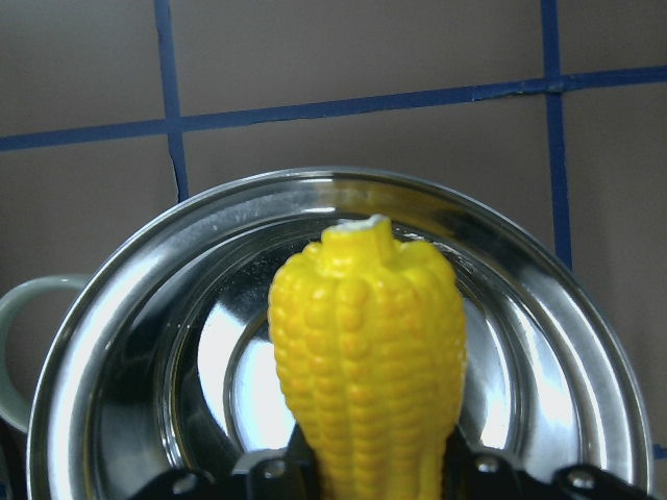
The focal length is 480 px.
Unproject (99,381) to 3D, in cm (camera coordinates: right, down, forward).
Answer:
(-9.7, 5.5, 19.4)

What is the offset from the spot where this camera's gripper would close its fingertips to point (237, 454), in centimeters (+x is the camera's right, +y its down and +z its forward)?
(-6.9, 5.9, 11.5)

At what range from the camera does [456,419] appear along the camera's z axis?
0.138 meters

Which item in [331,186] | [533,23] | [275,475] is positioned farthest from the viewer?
[533,23]

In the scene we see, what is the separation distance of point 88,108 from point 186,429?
209 millimetres

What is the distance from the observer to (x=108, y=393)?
204mm

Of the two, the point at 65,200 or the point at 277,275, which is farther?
the point at 65,200

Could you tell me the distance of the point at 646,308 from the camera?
0.303 m

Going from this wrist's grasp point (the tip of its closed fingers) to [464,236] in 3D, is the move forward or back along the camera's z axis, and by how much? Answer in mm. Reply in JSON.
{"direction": "forward", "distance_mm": 29}

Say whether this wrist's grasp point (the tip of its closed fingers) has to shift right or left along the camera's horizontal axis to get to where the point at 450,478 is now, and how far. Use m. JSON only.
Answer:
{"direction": "right", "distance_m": 0.020}

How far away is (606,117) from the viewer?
29.8 centimetres

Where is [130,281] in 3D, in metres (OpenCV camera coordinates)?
(-0.081, 0.014, 0.186)

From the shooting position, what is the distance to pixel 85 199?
0.312 m

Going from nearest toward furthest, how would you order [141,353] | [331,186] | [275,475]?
[275,475] → [331,186] → [141,353]

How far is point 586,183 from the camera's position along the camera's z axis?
0.987 ft

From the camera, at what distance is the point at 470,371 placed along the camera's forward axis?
26.0cm

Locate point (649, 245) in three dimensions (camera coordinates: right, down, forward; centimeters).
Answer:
(19.4, -0.1, 30.1)

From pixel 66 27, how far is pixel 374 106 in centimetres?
20.5

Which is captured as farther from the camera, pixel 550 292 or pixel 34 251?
pixel 34 251

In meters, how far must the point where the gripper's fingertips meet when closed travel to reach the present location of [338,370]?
0.052

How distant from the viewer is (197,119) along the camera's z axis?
0.309 m

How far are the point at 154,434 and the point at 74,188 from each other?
0.170 metres

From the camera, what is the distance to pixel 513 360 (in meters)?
0.243

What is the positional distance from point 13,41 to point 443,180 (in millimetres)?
292

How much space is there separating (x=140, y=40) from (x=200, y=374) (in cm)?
21.3

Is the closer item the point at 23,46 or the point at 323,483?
the point at 323,483

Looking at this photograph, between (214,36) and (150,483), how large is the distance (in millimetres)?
277
